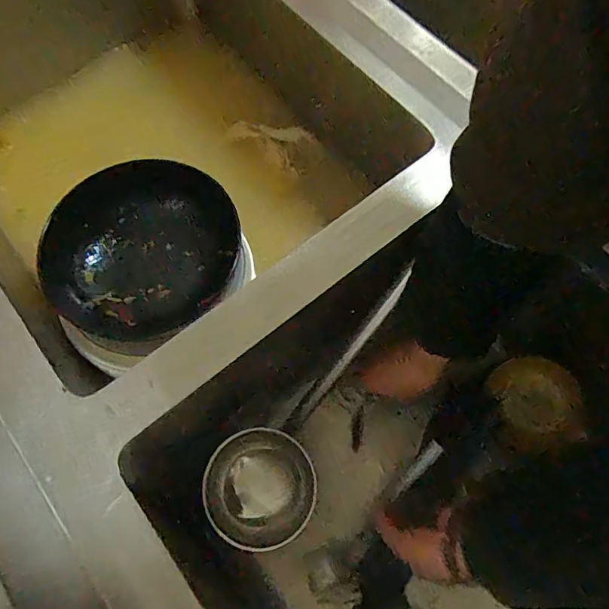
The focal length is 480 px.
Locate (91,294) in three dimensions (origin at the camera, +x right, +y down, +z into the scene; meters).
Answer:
(-0.241, -0.012, 0.546)

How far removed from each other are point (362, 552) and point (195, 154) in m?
0.757

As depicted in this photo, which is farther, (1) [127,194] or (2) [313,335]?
(1) [127,194]

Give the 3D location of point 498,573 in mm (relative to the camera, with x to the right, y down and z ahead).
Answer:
(165, 228, 410)

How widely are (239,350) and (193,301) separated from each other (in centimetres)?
18.2

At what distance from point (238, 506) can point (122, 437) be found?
16.7cm

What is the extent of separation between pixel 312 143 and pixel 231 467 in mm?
490

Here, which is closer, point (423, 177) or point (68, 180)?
point (423, 177)

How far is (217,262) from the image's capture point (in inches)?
22.43

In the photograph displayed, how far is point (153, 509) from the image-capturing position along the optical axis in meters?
0.472

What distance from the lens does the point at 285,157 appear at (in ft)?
2.415

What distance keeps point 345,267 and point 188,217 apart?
0.744 feet

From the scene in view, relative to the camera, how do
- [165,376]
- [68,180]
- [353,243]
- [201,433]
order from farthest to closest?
[68,180], [201,433], [353,243], [165,376]

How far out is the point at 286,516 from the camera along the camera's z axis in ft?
1.607

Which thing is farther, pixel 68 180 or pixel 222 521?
pixel 68 180

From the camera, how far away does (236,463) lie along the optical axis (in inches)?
19.84

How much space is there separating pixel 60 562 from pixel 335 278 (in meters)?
0.300

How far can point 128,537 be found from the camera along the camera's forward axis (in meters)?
0.360

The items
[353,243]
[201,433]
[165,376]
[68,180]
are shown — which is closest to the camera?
[165,376]

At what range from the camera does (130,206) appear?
55.5 cm

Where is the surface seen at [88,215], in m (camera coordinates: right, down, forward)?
(-0.244, -0.100, 0.545)

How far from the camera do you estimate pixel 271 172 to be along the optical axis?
0.751m

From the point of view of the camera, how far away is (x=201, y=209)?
1.846 ft
